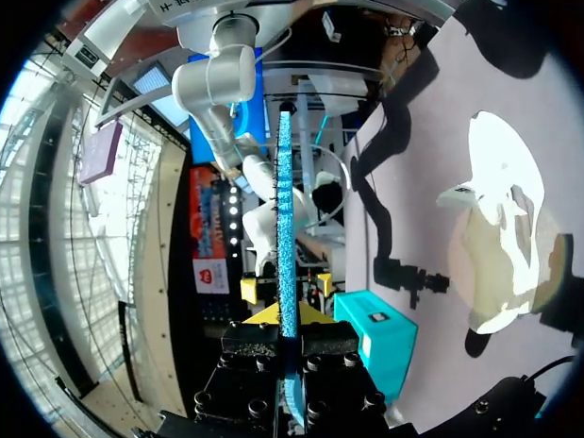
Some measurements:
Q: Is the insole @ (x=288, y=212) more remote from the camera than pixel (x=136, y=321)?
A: No.
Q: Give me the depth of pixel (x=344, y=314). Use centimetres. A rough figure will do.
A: 72 centimetres.
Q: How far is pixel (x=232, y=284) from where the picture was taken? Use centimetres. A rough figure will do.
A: 585 centimetres.
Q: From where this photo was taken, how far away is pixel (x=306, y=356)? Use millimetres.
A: 68 millimetres.
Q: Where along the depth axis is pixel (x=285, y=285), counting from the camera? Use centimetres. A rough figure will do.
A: 8 centimetres.
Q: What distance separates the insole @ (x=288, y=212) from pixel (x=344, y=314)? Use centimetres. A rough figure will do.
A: 77 centimetres.
